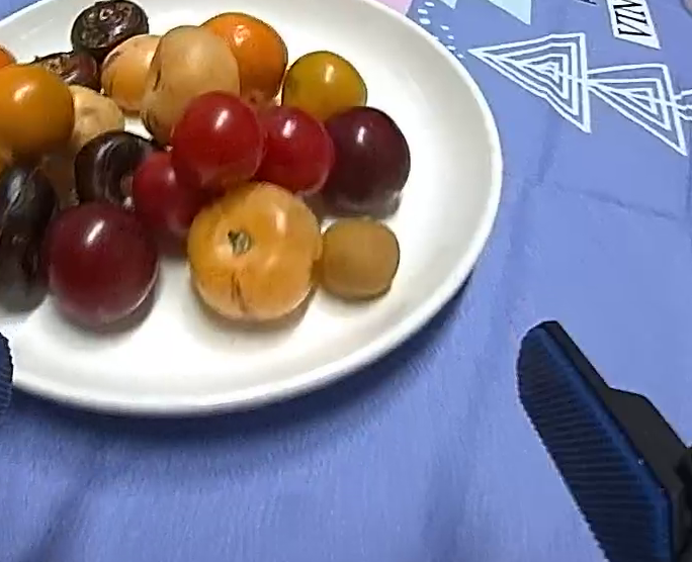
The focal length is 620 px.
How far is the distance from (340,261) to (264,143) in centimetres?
4.6

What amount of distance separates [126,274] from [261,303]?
0.144 ft

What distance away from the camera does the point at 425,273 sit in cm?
21.5

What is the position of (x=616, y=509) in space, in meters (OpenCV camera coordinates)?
(0.042, 0.036, 0.085)

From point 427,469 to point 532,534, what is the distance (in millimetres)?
42

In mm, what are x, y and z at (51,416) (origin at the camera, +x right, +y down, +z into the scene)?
(-96, 49, 189)

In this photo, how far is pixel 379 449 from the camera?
0.651 feet

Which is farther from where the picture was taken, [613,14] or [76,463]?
[613,14]

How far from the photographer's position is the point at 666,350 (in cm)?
22.8

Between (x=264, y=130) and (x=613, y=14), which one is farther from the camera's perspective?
(x=613, y=14)

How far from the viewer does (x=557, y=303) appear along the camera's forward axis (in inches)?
9.41

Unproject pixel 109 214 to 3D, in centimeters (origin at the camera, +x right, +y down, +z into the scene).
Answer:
(-7.5, -2.0, 18.7)

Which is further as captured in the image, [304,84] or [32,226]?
[304,84]

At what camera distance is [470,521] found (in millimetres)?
186

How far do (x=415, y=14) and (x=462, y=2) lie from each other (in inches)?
1.68

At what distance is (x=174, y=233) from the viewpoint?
205mm

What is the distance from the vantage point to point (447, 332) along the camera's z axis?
8.96 inches

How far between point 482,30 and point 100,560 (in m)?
0.34

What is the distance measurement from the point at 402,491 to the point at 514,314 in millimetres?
83

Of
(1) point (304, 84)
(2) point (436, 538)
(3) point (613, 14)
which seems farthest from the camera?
(3) point (613, 14)

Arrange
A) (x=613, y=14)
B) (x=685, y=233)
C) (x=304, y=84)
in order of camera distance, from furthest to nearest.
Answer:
(x=613, y=14)
(x=685, y=233)
(x=304, y=84)

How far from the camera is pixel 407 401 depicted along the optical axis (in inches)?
8.26

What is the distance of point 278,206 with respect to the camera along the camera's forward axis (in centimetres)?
19.5
